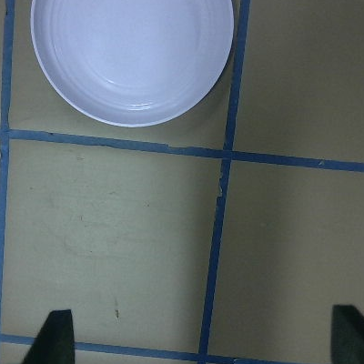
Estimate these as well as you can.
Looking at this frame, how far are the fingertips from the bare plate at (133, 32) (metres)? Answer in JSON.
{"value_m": 0.34}
